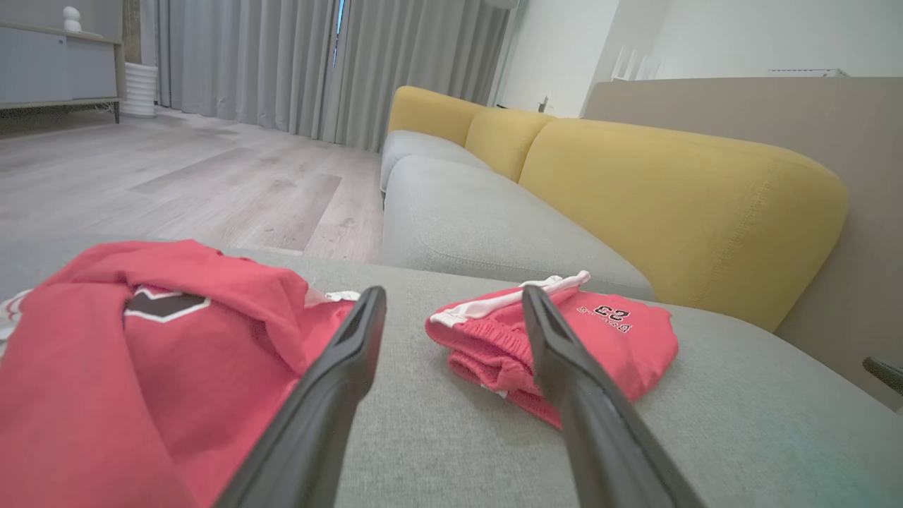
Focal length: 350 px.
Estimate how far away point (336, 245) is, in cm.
127.3
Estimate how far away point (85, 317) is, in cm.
15.0
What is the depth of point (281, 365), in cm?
19.7
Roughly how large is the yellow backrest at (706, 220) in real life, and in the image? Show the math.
Real span ≈ 110.0 cm
Edges: (522, 171), (828, 253)
Span in the image = sqrt((828 - 522)^2 + (253 - 171)^2) = 317 px
